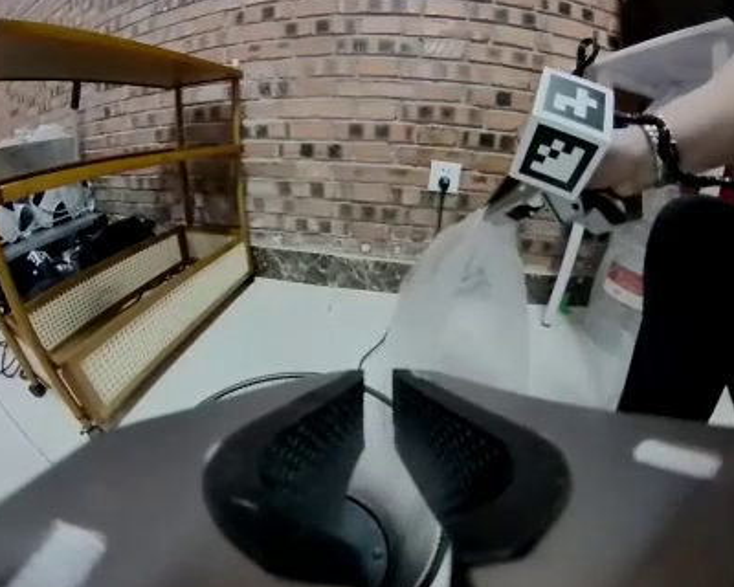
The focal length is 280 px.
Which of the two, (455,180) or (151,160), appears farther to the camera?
(455,180)

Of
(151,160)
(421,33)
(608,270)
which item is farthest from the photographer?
(608,270)

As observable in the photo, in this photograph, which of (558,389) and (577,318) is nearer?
(558,389)

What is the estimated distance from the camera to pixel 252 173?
77.9 cm

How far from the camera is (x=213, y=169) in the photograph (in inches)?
31.03

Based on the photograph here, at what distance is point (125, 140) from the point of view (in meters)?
0.768

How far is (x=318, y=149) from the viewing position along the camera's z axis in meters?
0.717

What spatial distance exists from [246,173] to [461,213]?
0.679 m

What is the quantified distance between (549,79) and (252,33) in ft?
2.801

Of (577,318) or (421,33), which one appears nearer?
(421,33)

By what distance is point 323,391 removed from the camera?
0.294 feet

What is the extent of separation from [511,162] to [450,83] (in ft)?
0.912

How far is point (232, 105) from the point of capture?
0.632 meters

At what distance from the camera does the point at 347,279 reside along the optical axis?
2.975ft

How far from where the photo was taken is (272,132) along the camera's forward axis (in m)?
0.706

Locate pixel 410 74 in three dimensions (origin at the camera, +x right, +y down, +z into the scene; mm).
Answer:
(111, -568, 575)

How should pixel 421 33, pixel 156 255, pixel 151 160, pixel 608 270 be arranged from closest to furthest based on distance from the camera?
pixel 151 160
pixel 421 33
pixel 608 270
pixel 156 255

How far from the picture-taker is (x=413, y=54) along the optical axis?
0.544 metres

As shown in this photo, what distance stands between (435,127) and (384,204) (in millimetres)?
264

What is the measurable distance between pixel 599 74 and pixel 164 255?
134.8cm

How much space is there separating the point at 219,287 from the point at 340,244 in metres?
0.380

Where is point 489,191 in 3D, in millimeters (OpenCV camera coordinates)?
(352, -283, 711)

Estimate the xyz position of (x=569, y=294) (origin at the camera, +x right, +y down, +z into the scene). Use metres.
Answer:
(0.685, 0.028, 0.821)
